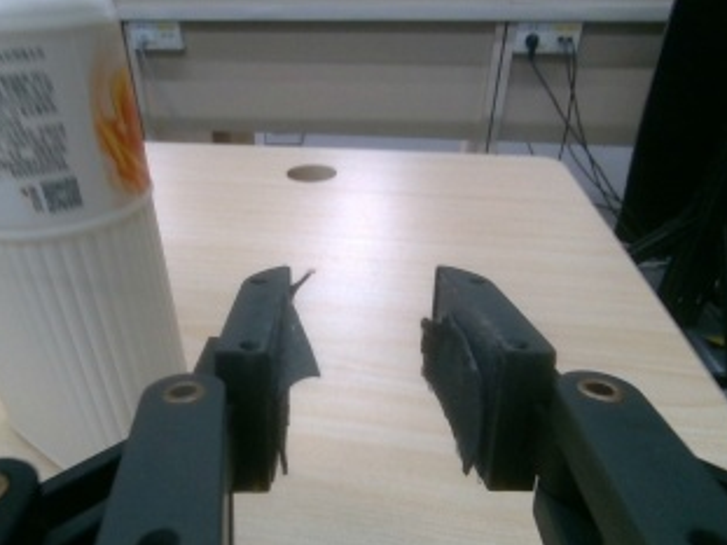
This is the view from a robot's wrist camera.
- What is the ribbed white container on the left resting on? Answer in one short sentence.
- The ribbed white container is on the light wood table.
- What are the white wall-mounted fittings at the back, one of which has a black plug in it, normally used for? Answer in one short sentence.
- They are used to supply electricity to plugged-in devices.
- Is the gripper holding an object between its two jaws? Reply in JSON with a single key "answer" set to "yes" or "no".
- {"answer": "no"}
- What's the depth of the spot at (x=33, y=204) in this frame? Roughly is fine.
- 0.13 meters
